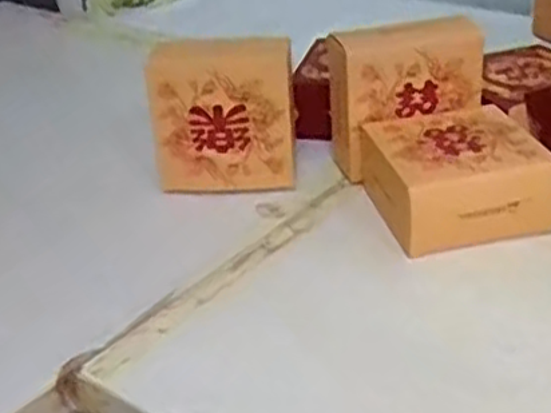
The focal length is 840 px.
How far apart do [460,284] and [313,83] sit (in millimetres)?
262

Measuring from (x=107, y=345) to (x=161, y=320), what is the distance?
3.6 cm

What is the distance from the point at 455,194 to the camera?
1.671 ft

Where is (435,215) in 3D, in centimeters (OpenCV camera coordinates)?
(9.8, 0.6, 51.3)

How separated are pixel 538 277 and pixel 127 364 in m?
0.250

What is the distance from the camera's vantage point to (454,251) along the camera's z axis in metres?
0.533

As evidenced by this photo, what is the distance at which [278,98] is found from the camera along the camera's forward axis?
595mm

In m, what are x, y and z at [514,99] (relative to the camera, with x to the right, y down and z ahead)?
(0.175, -0.079, 0.612)

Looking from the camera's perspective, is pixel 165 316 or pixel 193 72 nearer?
pixel 165 316

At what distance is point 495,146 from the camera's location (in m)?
0.543

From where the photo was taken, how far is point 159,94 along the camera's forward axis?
593 millimetres

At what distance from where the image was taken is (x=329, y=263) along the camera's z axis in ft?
1.768

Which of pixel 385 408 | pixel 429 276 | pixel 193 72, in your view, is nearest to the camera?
pixel 385 408

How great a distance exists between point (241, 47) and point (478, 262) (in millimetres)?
226

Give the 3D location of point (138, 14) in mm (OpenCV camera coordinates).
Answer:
(-171, -240, 1044)

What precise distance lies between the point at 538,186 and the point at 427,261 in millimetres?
83

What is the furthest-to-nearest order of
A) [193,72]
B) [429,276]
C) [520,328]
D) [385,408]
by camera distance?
[193,72]
[429,276]
[520,328]
[385,408]

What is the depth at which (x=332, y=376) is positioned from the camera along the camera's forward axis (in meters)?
0.447

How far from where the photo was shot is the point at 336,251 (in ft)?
1.807

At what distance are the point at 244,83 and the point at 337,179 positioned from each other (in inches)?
4.22

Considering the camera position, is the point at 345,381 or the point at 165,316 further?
the point at 165,316

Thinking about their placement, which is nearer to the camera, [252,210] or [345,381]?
[345,381]

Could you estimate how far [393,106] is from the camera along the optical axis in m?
0.595
